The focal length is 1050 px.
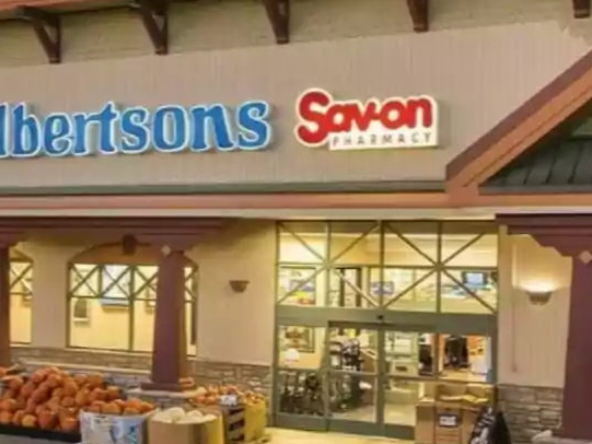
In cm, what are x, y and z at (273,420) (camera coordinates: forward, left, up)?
(1996, 45, -375)

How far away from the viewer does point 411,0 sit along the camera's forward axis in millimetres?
17067

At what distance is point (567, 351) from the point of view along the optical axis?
15.1 metres

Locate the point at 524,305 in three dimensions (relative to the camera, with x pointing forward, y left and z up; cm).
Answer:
(1799, -376, -138)

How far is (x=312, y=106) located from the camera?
1781 centimetres

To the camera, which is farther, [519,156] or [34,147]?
[34,147]

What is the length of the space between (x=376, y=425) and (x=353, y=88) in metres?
6.10

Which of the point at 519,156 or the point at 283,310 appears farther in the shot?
the point at 283,310

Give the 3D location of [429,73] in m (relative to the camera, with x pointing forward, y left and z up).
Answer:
(17.30, -2.14, 2.41)

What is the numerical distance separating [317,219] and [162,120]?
11.0ft

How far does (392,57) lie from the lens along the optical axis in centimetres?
1754

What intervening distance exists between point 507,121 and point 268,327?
6.83 meters

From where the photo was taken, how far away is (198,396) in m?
18.2

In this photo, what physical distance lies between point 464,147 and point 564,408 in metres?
4.40

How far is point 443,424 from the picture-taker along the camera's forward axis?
17615 millimetres

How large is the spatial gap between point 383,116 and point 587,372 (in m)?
5.18

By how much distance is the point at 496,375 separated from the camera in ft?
59.5

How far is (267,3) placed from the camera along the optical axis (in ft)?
58.6

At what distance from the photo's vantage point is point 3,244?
65.6 feet

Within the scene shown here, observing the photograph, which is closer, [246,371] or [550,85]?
[550,85]

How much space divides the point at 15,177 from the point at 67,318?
342cm
